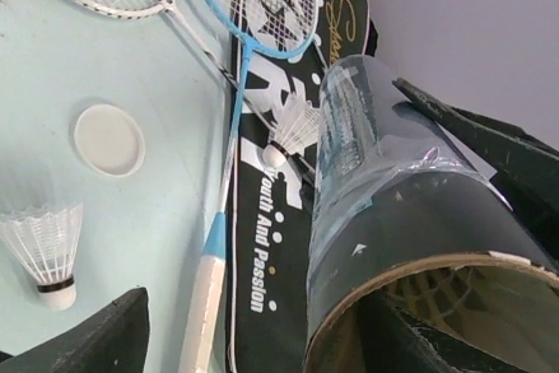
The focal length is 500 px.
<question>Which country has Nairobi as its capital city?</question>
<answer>Nairobi is the capital of Kenya.</answer>
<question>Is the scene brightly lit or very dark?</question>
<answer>Brightly lit</answer>
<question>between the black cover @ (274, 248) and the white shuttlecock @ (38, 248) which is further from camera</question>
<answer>black cover</answer>
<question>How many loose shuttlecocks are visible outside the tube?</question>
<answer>Two</answer>
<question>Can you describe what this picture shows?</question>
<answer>A close-up of badminton gear, with rackets, white shuttlecocks, a round white cap and a black bag on a pale surface, next to a dark open tube near a black gripper.</answer>
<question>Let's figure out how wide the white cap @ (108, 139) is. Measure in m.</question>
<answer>0.066</answer>
